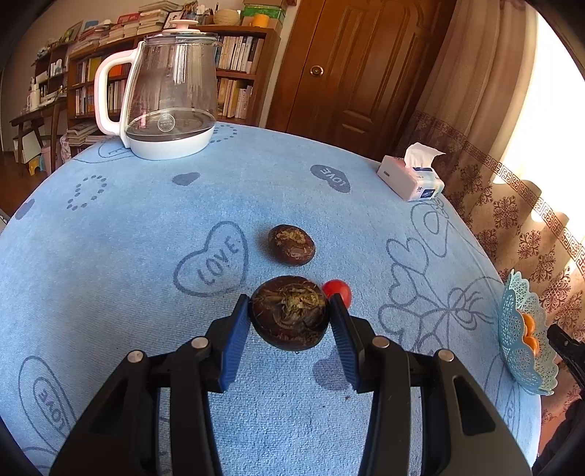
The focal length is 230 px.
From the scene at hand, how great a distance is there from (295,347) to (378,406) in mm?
62

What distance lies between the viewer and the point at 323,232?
0.238 metres

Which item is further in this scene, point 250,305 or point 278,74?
point 278,74

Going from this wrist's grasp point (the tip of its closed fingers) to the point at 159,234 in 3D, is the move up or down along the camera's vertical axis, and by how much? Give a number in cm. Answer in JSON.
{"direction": "up", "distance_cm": 4.1}

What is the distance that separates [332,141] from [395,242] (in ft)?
3.862

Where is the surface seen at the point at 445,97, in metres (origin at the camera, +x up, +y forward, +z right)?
(0.666, 0.689, 0.720)

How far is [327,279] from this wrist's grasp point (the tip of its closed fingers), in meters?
0.074

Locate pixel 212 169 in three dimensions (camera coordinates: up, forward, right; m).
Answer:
(0.093, 0.268, -0.099)

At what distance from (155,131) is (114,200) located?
0.370 feet

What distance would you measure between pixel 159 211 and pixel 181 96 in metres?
0.173

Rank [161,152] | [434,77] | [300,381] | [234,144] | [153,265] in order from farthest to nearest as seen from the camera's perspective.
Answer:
[434,77], [234,144], [161,152], [153,265], [300,381]

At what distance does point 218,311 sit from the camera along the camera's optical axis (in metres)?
0.149

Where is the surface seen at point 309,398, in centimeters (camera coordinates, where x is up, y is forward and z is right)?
(-10.2, 12.0, 1.3)

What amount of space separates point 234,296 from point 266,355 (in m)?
0.050

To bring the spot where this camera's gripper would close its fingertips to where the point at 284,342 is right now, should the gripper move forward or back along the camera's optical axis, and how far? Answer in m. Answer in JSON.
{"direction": "back", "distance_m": 0.028}

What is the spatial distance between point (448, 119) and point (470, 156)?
7.86 inches

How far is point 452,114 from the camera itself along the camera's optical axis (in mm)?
695

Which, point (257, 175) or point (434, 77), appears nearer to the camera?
point (257, 175)

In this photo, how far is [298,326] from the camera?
0.102 metres

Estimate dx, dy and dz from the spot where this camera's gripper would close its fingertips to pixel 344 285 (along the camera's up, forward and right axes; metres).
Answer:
(0.002, 0.034, 0.041)

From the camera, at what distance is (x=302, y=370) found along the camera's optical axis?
13.4 centimetres

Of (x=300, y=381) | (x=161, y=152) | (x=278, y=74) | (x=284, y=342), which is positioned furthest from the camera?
(x=278, y=74)

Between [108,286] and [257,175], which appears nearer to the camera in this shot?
[108,286]

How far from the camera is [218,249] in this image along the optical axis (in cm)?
18.6

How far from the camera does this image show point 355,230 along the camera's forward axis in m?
0.253

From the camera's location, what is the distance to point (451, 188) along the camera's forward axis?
0.860 m

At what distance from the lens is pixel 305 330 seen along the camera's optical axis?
0.102 metres
